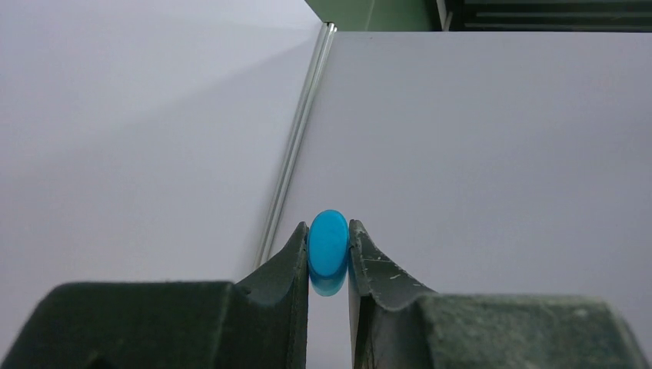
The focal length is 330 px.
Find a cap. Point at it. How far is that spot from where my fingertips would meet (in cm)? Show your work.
Where the fingertips would meet: at (331, 227), depth ≈ 14.9 cm
Cap: at (328, 244), depth ≈ 11.7 cm
Ahead = object depth - fingertip depth = 11.7 - 14.9 = -3.2 cm
Right of the fingertips ≈ -0.1 cm
Down from the fingertips ≈ 0.2 cm
Straight-line distance = √(ahead² + right² + down²) = √((-3.2)² + (-0.1)² + 0.2²) = 3.2 cm
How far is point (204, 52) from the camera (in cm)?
63.4
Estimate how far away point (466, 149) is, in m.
0.76
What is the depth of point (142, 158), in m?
0.57
